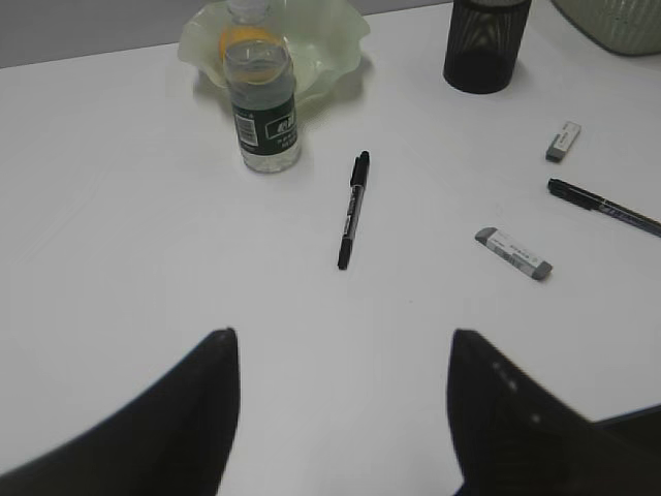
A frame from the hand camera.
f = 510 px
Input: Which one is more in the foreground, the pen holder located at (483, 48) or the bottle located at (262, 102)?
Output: The bottle.
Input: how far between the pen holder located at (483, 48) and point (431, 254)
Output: Around 0.247 metres.
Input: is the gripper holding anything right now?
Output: no, the gripper is open and not holding anything.
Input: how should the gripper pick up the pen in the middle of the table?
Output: close gently across the middle of its barrel
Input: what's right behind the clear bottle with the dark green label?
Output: a pale green bowl with a wavy rim is right behind it.
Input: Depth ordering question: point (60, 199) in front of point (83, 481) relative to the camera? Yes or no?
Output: No.
